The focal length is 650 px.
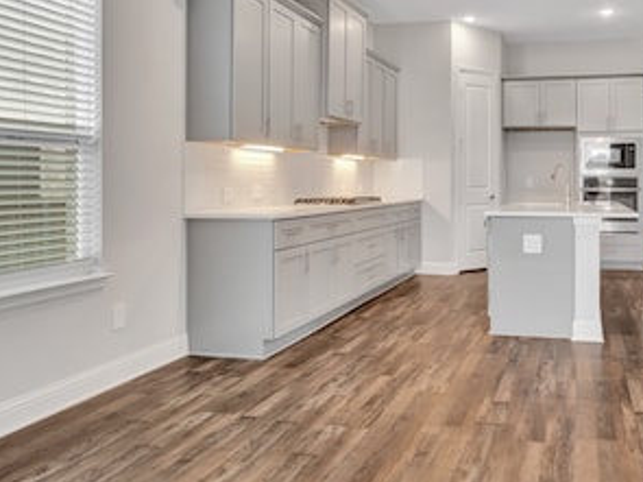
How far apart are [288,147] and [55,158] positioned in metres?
1.90

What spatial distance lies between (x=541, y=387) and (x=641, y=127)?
17.8ft

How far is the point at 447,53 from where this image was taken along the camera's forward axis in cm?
720

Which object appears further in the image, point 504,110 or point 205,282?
point 504,110

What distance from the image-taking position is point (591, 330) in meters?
4.17

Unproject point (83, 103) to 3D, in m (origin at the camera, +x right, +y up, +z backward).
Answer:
(-1.14, 0.69, -3.49)

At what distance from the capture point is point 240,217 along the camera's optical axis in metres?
4.12

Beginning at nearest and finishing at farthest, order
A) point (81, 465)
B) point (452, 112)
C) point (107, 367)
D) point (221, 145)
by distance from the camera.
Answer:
point (81, 465)
point (107, 367)
point (221, 145)
point (452, 112)

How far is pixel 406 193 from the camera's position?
744cm

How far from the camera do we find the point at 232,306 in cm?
418

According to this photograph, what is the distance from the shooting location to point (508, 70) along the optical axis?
8101mm

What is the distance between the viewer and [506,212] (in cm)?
439

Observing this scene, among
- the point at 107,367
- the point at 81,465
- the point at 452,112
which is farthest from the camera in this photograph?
the point at 452,112

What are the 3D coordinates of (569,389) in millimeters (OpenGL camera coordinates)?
(1287, -771, -3230)

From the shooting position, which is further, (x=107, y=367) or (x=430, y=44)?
(x=430, y=44)

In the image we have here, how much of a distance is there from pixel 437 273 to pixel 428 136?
1.57 metres

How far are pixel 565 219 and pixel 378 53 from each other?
3671mm

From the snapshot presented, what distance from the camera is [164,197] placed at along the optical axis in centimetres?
405

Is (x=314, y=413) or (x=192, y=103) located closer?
(x=314, y=413)

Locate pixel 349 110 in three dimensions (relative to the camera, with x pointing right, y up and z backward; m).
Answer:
(0.28, 1.17, -5.83)

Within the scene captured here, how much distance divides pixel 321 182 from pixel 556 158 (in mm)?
3660

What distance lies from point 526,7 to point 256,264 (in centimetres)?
422

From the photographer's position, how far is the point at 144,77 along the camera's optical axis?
3863 mm
